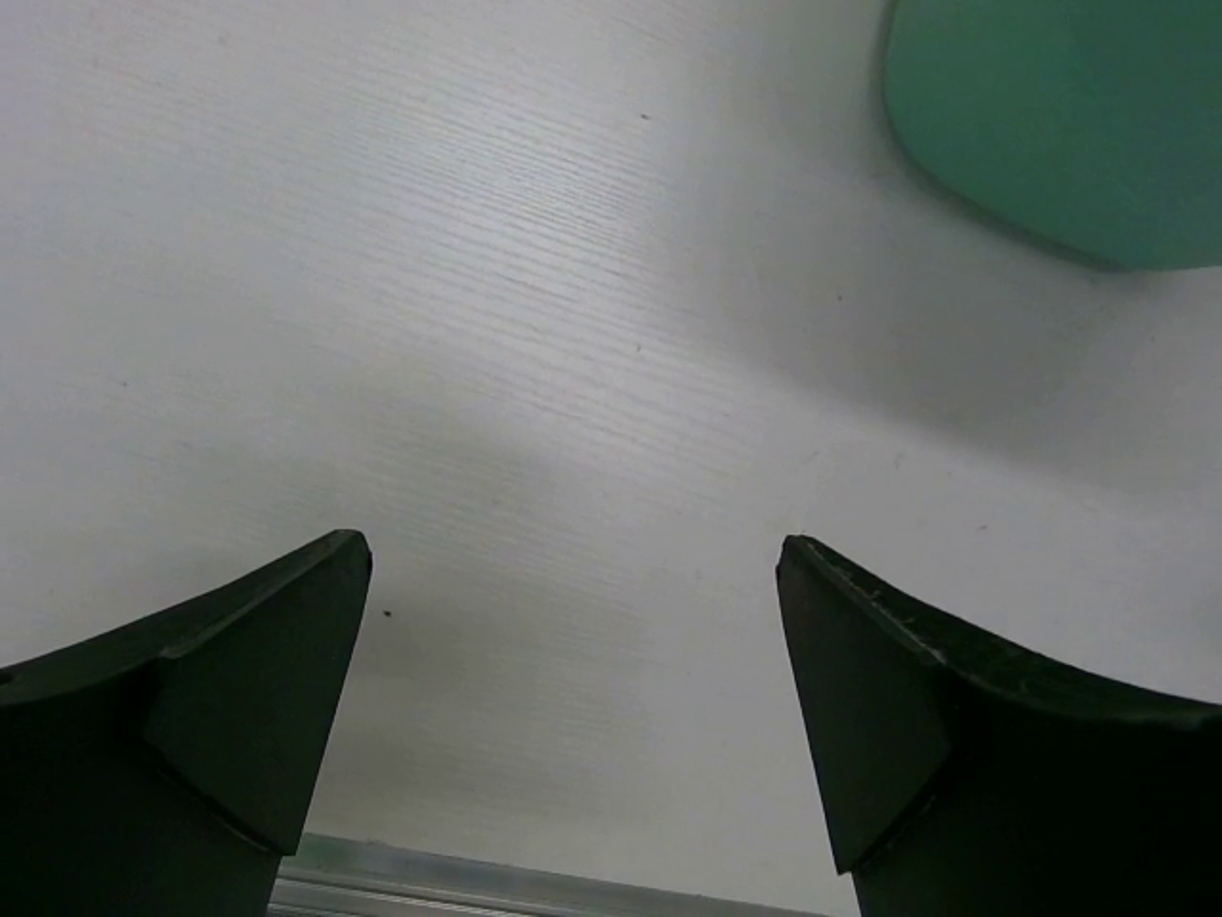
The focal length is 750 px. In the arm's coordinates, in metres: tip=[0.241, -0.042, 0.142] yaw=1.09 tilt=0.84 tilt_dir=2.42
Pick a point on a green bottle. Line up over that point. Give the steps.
Green bottle: pixel (1066, 113)
Where the gripper would land: (494, 484)
Error right in the image: about 0.172 m
Error up in the image: about 0.121 m
Image right, in the arm's axes = (cos(yaw), sin(yaw)) = (cos(1.09), sin(1.09)) = (0.462, 0.887)
Image up, in the arm's axes = (-sin(yaw), cos(yaw)) = (-0.887, 0.462)
Move = error right * image right + error up * image up = 0.172 * (0.462, 0.887) + 0.121 * (-0.887, 0.462) = (-0.028, 0.208) m
Goal = tip + move = (0.241, -0.042) + (-0.028, 0.208) = (0.213, 0.166) m
Length of the move = sqrt((-0.028)^2 + 0.208^2) = 0.210 m
Lined up before the move (within 0.02 m)? 0.210 >= 0.02, so no
